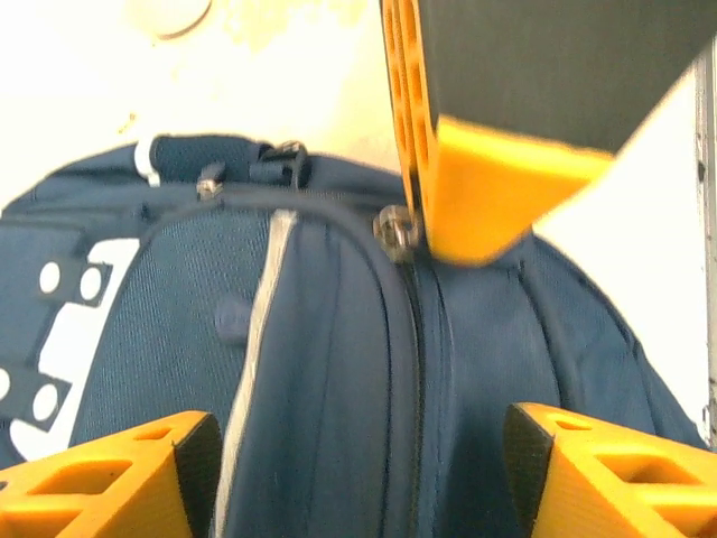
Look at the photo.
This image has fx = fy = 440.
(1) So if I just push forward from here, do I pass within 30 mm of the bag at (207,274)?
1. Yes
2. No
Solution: 2
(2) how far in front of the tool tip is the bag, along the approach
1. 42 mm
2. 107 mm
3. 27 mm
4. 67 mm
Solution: 4
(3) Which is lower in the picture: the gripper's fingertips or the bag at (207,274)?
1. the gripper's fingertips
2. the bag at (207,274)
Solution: 1
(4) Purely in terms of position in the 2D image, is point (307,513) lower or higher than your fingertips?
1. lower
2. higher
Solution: 1
